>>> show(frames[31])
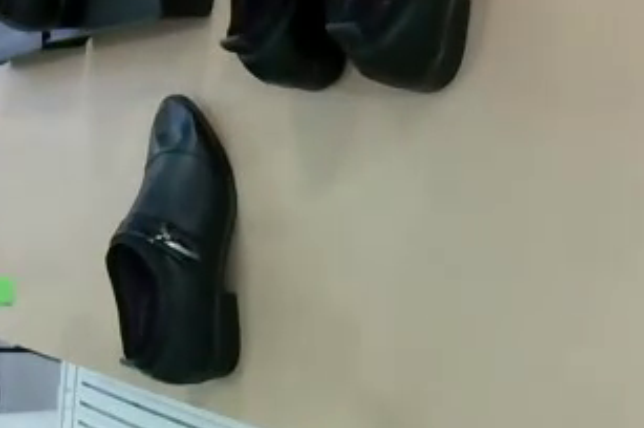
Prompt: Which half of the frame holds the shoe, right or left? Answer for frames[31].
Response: Left

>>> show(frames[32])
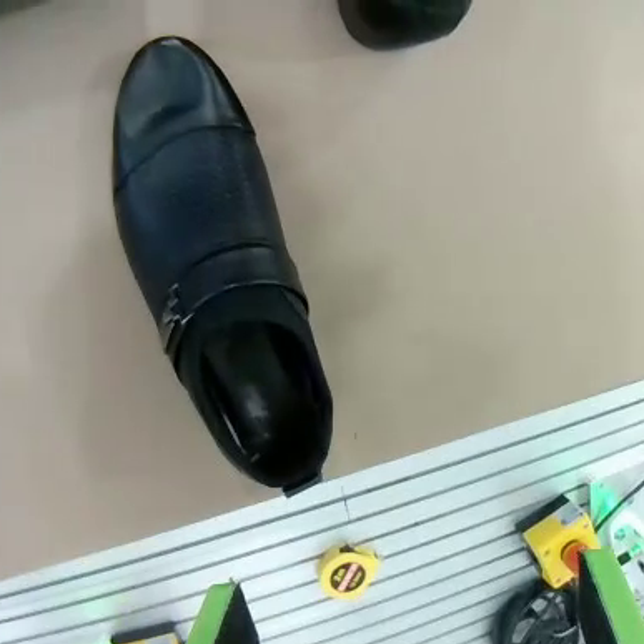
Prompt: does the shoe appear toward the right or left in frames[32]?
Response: Left

